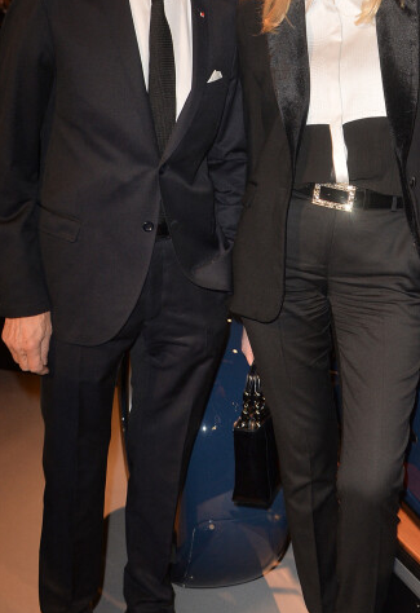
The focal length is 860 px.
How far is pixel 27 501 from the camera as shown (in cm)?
293

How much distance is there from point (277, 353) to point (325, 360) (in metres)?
0.12

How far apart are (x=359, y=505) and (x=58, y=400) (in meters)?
0.66

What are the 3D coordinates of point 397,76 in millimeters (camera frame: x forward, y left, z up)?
(1626, -363, 445)

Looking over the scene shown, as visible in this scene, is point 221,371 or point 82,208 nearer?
point 82,208

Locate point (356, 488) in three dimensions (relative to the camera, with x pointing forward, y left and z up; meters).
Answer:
(1.70, -0.29, -0.36)

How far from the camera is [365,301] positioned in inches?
66.6

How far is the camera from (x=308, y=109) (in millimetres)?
1688

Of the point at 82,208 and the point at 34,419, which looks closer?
the point at 82,208

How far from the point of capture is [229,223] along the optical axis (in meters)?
1.94

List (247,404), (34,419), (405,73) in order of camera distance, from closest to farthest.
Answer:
(405,73)
(247,404)
(34,419)

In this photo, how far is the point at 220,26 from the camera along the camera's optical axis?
184cm

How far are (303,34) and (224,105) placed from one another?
0.25 meters

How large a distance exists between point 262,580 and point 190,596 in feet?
0.69

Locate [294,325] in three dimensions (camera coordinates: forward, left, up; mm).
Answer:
(1774, -175, -39)

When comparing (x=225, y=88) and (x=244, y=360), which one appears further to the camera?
(x=244, y=360)

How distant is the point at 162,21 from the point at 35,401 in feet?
7.57

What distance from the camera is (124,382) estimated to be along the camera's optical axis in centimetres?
238

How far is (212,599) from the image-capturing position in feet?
7.84

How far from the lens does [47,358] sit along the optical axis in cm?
186

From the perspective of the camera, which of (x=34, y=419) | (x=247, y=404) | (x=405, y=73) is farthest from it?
(x=34, y=419)

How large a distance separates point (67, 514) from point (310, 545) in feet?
1.75

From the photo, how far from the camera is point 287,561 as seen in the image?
2.55 meters
